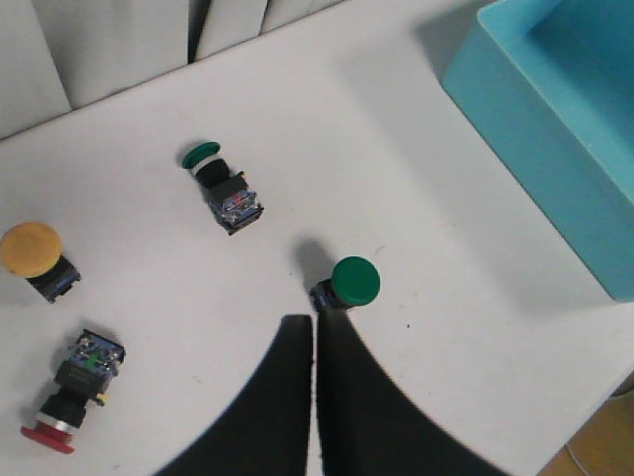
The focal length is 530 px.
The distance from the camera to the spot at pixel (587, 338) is 518 mm.
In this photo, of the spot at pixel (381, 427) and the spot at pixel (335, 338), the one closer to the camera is the spot at pixel (381, 427).
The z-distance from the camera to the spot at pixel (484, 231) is 532 mm.
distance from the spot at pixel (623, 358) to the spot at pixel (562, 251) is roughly 116 mm
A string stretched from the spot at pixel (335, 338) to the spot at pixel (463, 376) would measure 414 mm.
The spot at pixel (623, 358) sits 521 mm from the camera.
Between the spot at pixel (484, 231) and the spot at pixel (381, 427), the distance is 488 mm.
